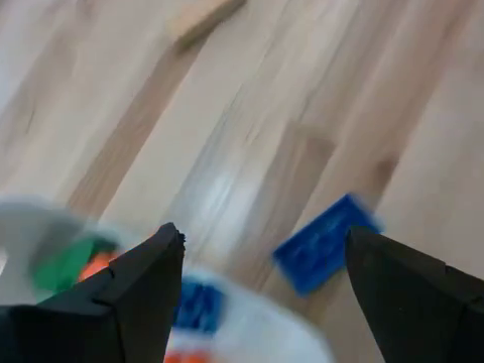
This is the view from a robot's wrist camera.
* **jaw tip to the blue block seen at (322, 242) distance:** 10.7 cm.
